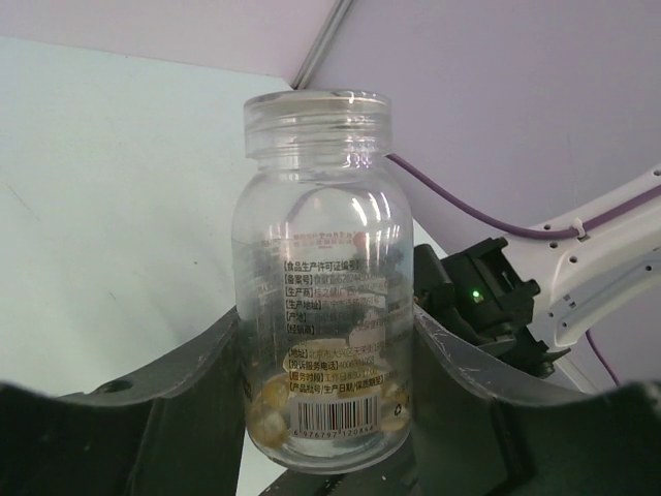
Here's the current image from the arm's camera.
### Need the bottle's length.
Roughly 92 millimeters.

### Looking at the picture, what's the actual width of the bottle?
Roughly 49 millimeters.

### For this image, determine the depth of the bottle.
Roughly 98 millimeters.

